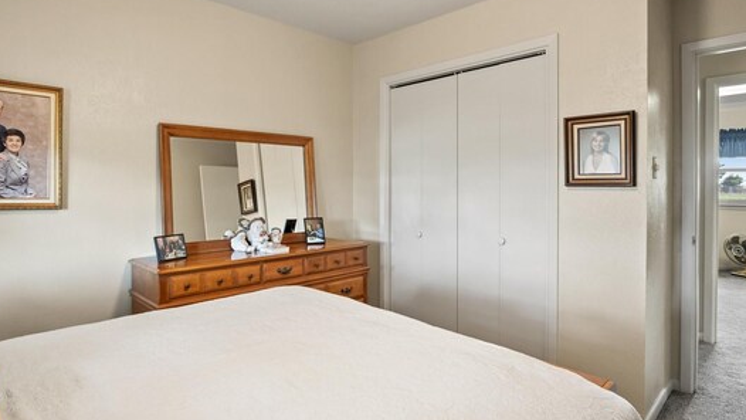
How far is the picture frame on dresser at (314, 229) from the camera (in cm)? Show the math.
Edges: (314, 216), (314, 245)
Real size ≈ 22.9 cm
Apparent size = 245 − 216 = 29 px
Focal length ≈ 420 px
Depth = focal length × real size ÷ apparent size = 420 × 22.9 ÷ 29 = 331.7 cm
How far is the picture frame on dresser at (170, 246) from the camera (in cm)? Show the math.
Edges: (155, 250), (186, 245)
Real size ≈ 19.3 cm
Apparent size = √((186 − 155)² + (250 − 245)²) = 31 px
Depth = focal length × real size ÷ apparent size = 420 × 19.3 ÷ 31 = 261.5 cm
